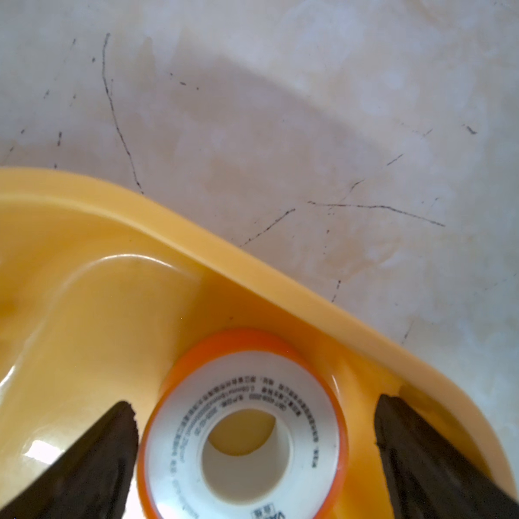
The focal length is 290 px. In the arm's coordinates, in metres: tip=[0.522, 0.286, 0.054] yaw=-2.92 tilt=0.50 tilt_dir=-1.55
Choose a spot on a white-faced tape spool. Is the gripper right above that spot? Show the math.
White-faced tape spool: pixel (242, 370)
Where the gripper would land: (259, 416)
Error right in the image ≈ -0.005 m
Error up in the image ≈ 0.014 m
Image right, in the arm's axes = (cos(yaw), sin(yaw)) = (cos(-2.92), sin(-2.92)) = (-0.976, -0.220)
Image up, in the arm's axes = (-sin(yaw), cos(yaw)) = (0.220, -0.976)
Move = error right · image right + error up · image up = -0.005 · (-0.976, -0.220) + 0.014 · (0.220, -0.976) = (0.008, -0.013) m
Target = tip + move = (0.522, 0.286) + (0.008, -0.013) = (0.530, 0.273) m
Distance to move = √(0.008² + (-0.013)²) = 0.015 m
Lined up (within 0.02 m)? 0.015 < 0.02, so yes
